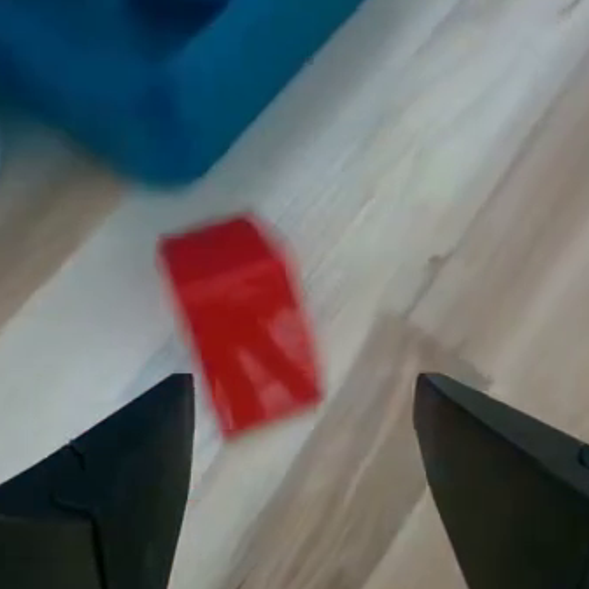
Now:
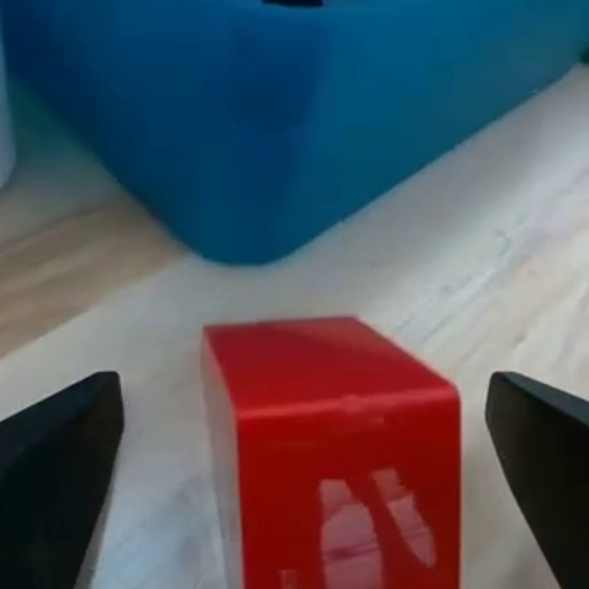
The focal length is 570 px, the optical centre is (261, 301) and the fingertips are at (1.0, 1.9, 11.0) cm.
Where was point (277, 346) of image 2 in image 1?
[202, 248]
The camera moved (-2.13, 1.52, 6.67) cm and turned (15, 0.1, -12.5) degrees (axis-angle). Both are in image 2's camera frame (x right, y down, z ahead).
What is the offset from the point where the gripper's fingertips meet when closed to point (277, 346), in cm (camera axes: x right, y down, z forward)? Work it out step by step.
Same point in image 1: (202, 248)
Lens distortion: small
Without the rotation = (202, 248) rotated by (-15, -0.1, 12.5) degrees = (197, 385)
Disparity in x = 197 − 277 = -80 px
Pixels from centre = 197 − 261 = -64 px
Depth = (focal length × move right − pixels from centre × move ahead) ÷ disparity = (570 × (-2.13) − (-64) × 6.67) ÷ (-80) = (-1214.1 − (-426.88)) ÷ (-80) = -787.22 ÷ (-80) = 9.8 cm
Right of the camera = (x − centre x) × depth ÷ focal length = (277 − 261) × 9.8 ÷ 570 = 0.3 cm
Down from the camera = (y − centre y) × depth ÷ focal length = (346 − 301) × 9.8 ÷ 570 = 0.8 cm
Offset = (right, down, depth) − fingertips = (0.3, 0.8, 9.8) − (1.0, 1.9, 11.0) = (-0.7, -1.1, -1.2) cm
Between the fingers? maybe
